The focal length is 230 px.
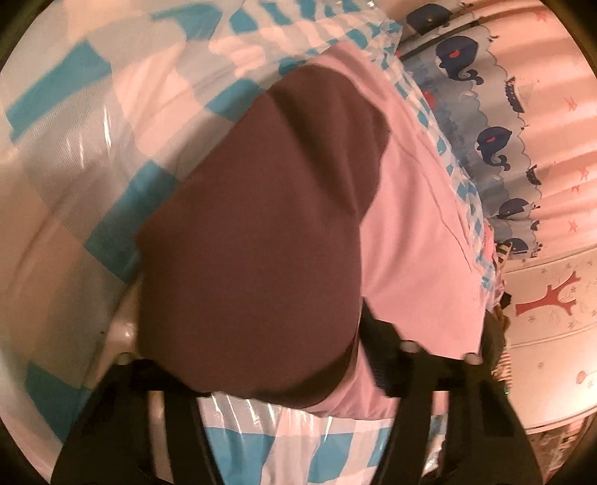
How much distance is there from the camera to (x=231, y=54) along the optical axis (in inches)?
5.01

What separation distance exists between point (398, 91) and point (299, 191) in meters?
0.63

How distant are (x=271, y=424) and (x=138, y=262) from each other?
0.12 metres

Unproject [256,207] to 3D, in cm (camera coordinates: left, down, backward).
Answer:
(1.4, -1.3, -8.0)

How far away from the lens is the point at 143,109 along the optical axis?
0.249ft

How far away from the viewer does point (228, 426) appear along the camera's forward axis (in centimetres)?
9.6

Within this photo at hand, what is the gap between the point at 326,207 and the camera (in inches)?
3.72

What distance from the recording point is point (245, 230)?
0.08 meters

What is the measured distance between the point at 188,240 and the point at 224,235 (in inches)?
0.48

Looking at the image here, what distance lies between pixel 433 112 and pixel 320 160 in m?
1.00

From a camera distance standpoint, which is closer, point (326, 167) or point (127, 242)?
point (127, 242)

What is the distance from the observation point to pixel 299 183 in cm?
9.1

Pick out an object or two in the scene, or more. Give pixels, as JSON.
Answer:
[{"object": "whale-print curtain", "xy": [488, 146]}, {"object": "blue-and-white checked plastic sheet", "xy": [75, 149]}, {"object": "pink wall", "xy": [559, 306]}]

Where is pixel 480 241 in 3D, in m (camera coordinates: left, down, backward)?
(-0.784, -0.010, -0.753)

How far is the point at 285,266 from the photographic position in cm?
8.1

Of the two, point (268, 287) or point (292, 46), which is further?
point (292, 46)

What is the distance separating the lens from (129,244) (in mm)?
72

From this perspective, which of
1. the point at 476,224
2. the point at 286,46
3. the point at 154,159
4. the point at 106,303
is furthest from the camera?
the point at 476,224
